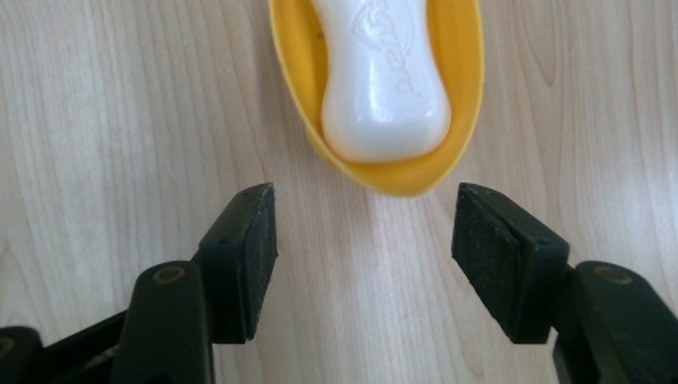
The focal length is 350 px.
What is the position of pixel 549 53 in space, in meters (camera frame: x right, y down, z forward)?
(0.115, -0.075, 0.188)

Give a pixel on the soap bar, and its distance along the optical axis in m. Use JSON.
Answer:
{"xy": [382, 79], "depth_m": 0.122}

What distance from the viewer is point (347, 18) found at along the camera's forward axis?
0.12m

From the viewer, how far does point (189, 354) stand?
5.0cm

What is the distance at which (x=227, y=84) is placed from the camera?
0.17 m

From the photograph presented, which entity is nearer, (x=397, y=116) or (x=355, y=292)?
(x=397, y=116)

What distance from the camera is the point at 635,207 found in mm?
192

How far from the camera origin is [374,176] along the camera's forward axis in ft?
0.43

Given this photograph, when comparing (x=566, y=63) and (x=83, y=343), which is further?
(x=566, y=63)

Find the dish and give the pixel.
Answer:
(459,88)

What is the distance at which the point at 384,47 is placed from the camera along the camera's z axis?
12.2 centimetres

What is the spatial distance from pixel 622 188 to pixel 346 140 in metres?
0.17

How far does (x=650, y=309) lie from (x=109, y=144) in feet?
0.67

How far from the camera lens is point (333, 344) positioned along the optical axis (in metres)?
0.18

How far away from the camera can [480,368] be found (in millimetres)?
184

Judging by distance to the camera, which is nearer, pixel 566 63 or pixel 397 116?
pixel 397 116

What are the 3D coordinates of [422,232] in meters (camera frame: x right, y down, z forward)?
(0.044, 0.022, 0.182)

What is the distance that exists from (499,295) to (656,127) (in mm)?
191
